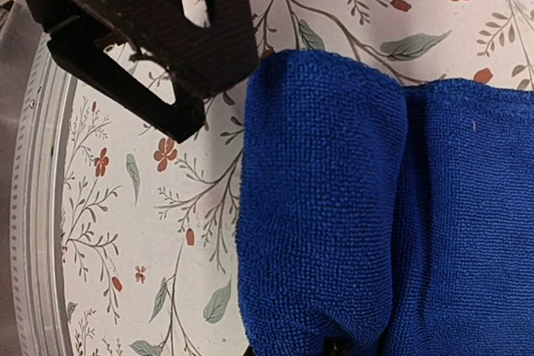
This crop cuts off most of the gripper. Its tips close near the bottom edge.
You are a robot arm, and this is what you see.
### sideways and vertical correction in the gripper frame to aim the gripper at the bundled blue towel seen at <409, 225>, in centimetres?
Move 4.0 cm right and 3.4 cm up.

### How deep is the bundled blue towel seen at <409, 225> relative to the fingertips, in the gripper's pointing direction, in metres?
That'd be 0.024 m.

